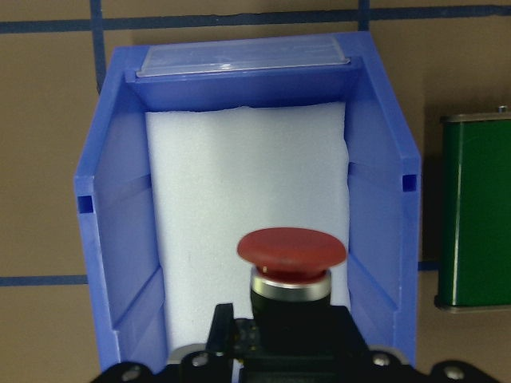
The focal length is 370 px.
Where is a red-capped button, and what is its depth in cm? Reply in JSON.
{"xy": [288, 254], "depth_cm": 14.4}
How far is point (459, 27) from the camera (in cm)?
34.3
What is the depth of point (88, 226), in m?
0.23
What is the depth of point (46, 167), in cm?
35.0
